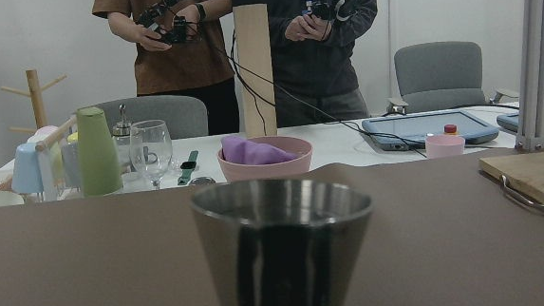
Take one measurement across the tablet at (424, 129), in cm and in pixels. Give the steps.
Physical size ≈ 31.1 cm
Edges: (370, 134), (490, 124)
Size in the image = √((490 - 370)² + (134 - 124)²) = 120 px
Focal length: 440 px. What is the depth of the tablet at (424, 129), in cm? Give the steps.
Distance = focal length × physical size / size in the image = 440 × 31.1 / 120 = 114.0 cm
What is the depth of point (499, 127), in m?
1.205
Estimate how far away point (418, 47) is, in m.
2.268
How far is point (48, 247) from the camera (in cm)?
56.6
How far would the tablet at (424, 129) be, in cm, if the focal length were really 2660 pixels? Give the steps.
Distance = focal length × physical size / size in the image = 2660 × 31.1 / 120 = 689.4 cm
